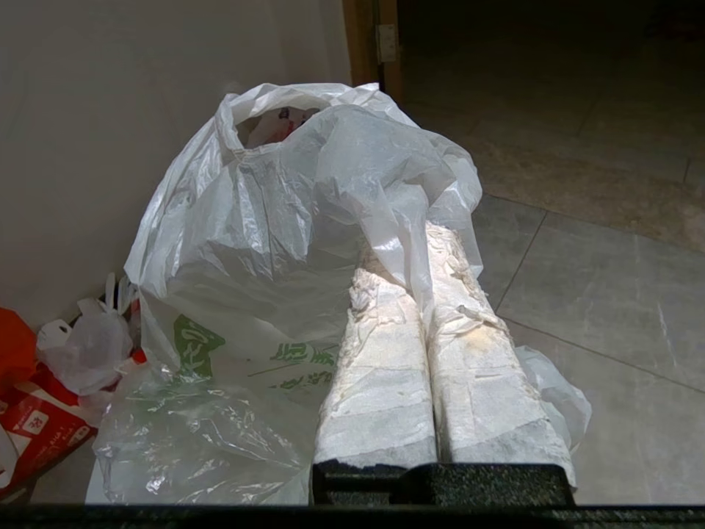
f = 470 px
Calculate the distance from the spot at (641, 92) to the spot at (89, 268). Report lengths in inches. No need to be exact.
Approximately 68 in.
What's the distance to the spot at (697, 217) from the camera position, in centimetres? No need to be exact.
Approximately 110 cm.
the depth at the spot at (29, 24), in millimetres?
Approximately 813 mm.
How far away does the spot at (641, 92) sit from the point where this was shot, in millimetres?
Approximately 1544 mm.
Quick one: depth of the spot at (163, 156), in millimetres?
Approximately 1111 mm.
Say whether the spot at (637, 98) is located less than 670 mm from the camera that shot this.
No.
